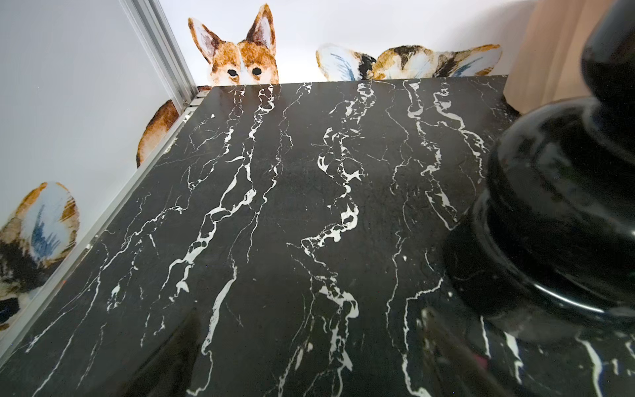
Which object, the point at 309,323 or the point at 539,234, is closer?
the point at 539,234

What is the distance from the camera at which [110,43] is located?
0.304 metres

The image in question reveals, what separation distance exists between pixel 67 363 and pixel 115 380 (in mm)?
42

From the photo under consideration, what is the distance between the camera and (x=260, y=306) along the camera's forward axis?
163 millimetres

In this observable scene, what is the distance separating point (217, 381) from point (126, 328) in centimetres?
8.2

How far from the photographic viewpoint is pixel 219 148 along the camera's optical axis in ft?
0.937

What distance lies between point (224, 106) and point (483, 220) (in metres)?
0.355

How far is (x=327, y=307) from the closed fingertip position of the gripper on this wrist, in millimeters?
69

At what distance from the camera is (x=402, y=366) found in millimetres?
134

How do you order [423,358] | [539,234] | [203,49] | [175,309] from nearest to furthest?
1. [539,234]
2. [423,358]
3. [175,309]
4. [203,49]

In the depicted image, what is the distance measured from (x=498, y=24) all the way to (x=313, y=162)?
0.339 meters

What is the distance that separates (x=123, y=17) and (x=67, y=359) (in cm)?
39.9

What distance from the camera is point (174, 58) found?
0.386 m

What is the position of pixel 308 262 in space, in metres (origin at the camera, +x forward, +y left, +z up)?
(0.180, 0.002, -0.052)

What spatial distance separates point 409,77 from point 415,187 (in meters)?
0.251

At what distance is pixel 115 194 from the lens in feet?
1.022

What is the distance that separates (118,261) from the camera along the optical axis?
19.7 cm

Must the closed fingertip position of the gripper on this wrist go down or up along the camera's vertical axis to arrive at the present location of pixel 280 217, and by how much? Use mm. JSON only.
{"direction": "up", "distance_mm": 30}

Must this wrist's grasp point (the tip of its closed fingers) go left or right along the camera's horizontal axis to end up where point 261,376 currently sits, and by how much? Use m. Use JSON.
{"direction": "left", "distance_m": 0.031}

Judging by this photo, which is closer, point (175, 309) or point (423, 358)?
point (423, 358)

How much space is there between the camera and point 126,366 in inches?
5.80

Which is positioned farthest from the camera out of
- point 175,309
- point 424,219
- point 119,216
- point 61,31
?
point 61,31

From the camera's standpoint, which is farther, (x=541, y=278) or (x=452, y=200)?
(x=452, y=200)

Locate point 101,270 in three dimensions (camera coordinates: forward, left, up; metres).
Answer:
(0.193, 0.182, -0.063)

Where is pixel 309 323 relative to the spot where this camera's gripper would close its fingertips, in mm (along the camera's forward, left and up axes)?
(58, 1, -33)

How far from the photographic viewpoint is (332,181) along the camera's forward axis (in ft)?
0.760

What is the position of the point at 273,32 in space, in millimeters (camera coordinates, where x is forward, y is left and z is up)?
(355, 60, 241)
